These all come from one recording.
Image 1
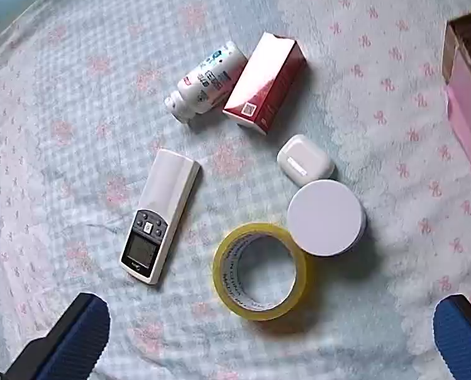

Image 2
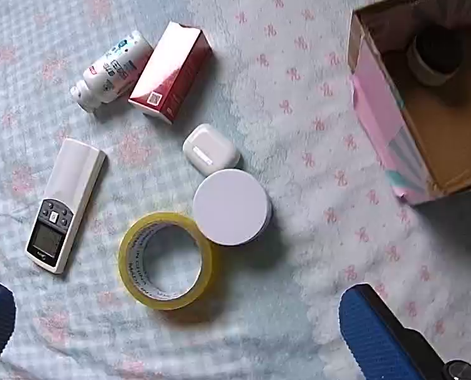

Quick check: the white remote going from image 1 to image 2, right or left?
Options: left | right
left

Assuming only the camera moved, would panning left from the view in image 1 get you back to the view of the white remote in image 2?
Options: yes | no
no

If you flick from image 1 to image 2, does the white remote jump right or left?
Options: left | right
left

